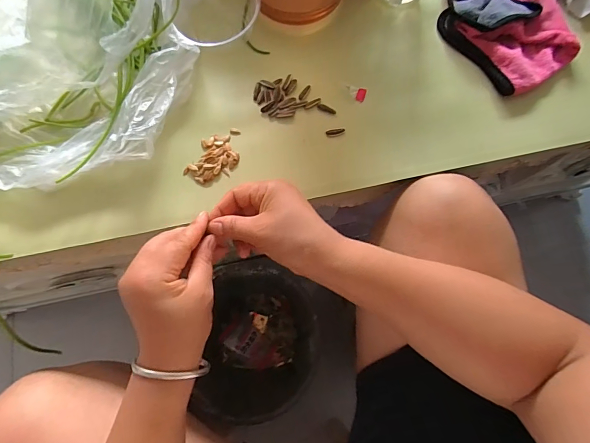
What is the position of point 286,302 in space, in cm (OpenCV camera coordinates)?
(-1.9, 15.8, 75.8)

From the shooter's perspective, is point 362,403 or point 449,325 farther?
point 362,403

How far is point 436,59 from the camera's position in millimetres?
451

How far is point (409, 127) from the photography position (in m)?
0.427

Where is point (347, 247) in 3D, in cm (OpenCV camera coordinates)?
(4.3, 2.0, 31.3)

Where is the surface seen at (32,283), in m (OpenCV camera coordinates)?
(-0.431, 0.101, 0.606)

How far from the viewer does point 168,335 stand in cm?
30.1

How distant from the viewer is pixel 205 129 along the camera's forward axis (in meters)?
0.418

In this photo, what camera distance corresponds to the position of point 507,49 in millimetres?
436

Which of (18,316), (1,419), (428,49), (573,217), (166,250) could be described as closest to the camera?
(166,250)

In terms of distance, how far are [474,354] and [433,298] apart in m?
0.055

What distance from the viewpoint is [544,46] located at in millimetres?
450

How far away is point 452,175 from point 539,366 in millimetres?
191

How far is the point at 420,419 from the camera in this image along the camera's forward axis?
47.9cm

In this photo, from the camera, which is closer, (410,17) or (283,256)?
(283,256)

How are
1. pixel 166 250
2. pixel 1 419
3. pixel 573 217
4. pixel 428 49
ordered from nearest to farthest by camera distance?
pixel 166 250 → pixel 1 419 → pixel 428 49 → pixel 573 217

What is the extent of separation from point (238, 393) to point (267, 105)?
546 mm

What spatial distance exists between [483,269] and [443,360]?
3.82 inches

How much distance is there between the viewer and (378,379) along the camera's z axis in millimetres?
496

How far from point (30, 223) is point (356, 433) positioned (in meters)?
0.460

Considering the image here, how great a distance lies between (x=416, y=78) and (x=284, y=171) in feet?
0.665

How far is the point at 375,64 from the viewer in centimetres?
45.6

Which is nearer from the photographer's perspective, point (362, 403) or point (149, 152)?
point (149, 152)
